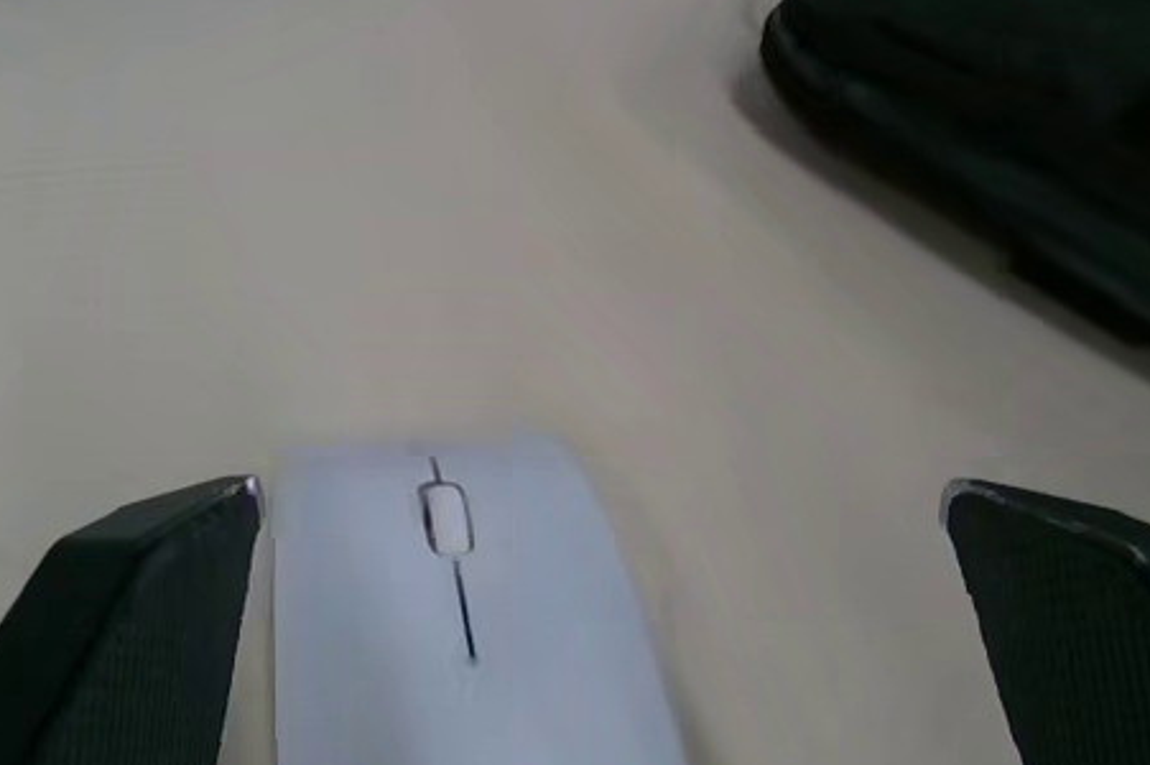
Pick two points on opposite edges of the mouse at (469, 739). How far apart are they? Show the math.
Physical size ~ 5.6 cm
Edges: (276, 753), (675, 726)
Apparent size = sqrt((675 - 276)**2 + (753 - 726)**2) = 400 px
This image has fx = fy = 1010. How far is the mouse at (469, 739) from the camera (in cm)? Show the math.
Distance from the camera = focal length * physical size / apparent size = 1010 * 5.6 / 400 = 14.1 cm
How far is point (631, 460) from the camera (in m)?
0.193
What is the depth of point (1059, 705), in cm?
8.1
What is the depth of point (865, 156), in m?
0.279
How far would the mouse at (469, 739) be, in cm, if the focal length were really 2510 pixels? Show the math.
Distance from the camera = focal length * physical size / apparent size = 2510 * 5.6 / 400 = 35.1 cm
